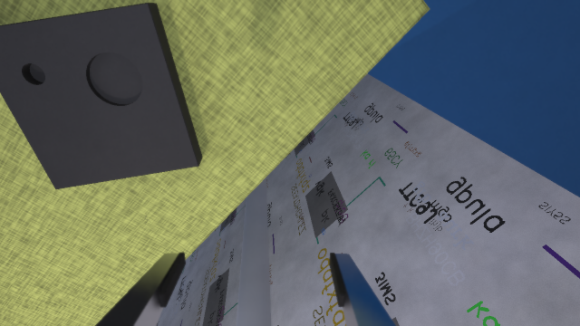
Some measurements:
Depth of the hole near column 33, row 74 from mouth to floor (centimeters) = 0.6
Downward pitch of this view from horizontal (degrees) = 63
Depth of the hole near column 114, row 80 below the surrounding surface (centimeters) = 0.4
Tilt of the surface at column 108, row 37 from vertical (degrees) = 90
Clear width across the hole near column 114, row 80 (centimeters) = 2.9
